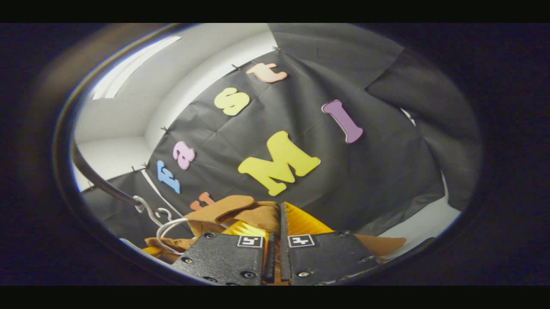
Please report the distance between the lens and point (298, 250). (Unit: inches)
~3 inches

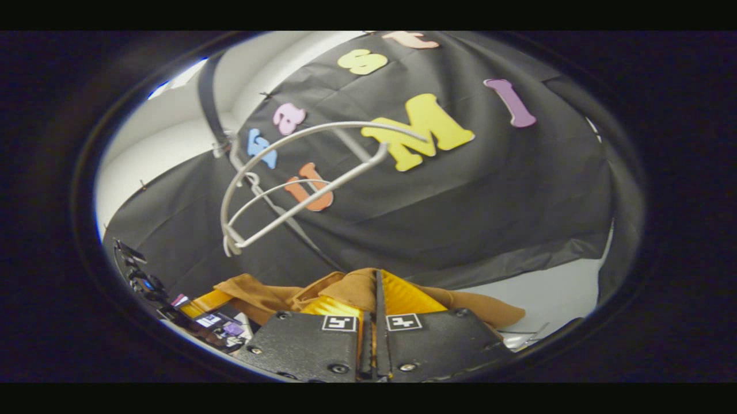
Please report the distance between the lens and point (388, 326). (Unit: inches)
~3 inches

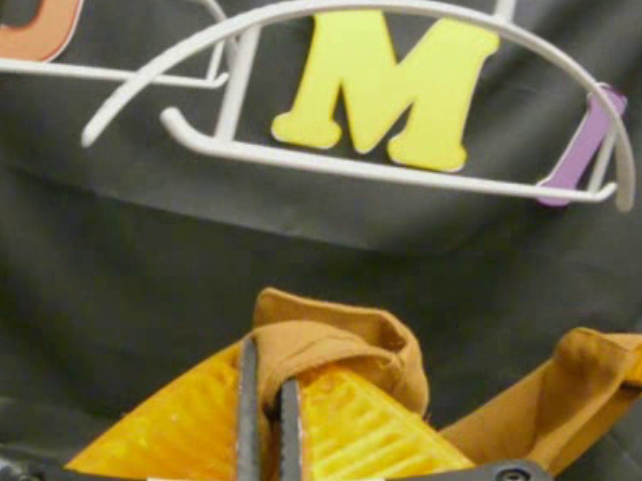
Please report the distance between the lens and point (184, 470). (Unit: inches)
~3 inches

